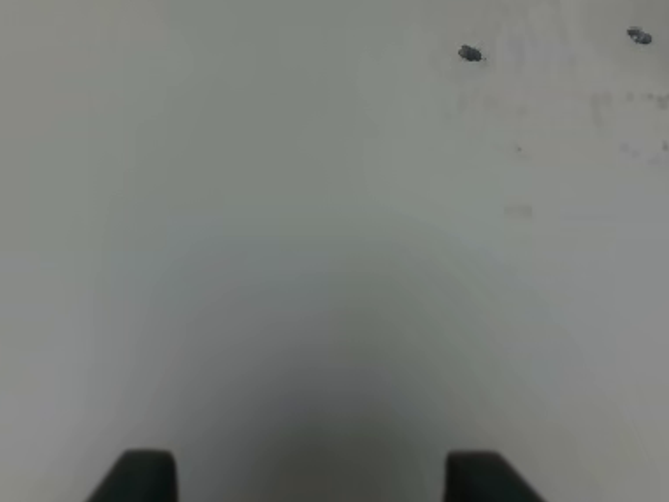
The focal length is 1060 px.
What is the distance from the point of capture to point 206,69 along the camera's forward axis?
379 millimetres

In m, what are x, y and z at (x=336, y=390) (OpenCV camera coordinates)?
(0.000, 0.042, 0.324)

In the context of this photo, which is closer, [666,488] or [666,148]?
[666,488]

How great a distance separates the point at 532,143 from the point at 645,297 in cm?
6.6

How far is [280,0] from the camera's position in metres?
0.396

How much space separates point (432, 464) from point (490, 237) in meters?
0.080

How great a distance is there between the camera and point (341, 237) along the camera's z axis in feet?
1.145

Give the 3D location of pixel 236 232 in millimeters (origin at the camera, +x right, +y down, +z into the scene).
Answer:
(-32, -6, 348)

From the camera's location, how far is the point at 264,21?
39.2 cm

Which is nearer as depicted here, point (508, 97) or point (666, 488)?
point (666, 488)

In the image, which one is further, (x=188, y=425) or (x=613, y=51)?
(x=613, y=51)

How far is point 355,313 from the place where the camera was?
337 mm

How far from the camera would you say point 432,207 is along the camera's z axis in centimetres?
35.7

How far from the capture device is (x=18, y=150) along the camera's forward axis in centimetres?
35.7

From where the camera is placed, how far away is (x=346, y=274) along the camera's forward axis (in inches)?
13.49

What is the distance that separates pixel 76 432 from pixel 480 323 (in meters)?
0.128

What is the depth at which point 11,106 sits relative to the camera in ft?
1.199

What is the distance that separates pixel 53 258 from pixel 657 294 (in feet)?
0.633

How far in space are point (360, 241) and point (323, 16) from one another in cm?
9.6

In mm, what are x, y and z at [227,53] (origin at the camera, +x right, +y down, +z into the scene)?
(-39, -72, 384)

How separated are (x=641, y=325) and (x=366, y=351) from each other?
0.087m
